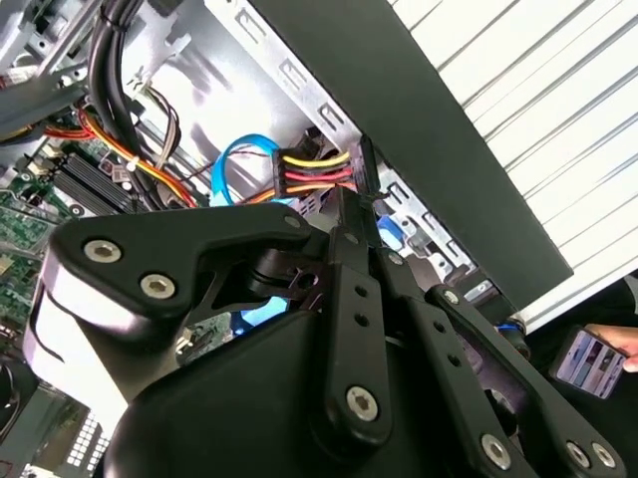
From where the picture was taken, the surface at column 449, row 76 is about 0.33 m away.
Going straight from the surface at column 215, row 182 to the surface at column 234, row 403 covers 0.12 m.
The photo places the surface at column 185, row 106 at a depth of 0.32 m.
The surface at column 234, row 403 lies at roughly 0.06 m from the camera.
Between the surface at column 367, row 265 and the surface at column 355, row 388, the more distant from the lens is the surface at column 367, row 265.
